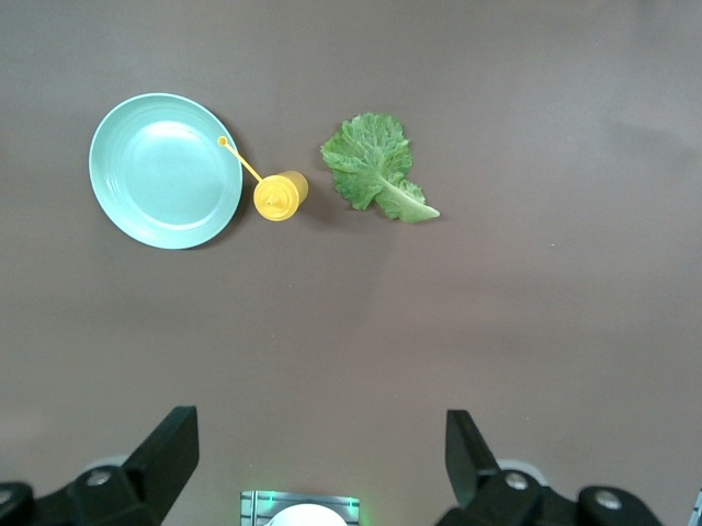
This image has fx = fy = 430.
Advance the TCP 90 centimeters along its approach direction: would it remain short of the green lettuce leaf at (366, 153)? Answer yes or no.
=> no
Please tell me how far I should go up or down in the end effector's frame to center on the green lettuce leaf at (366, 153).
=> 15.8 centimeters up
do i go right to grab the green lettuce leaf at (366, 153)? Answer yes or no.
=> yes
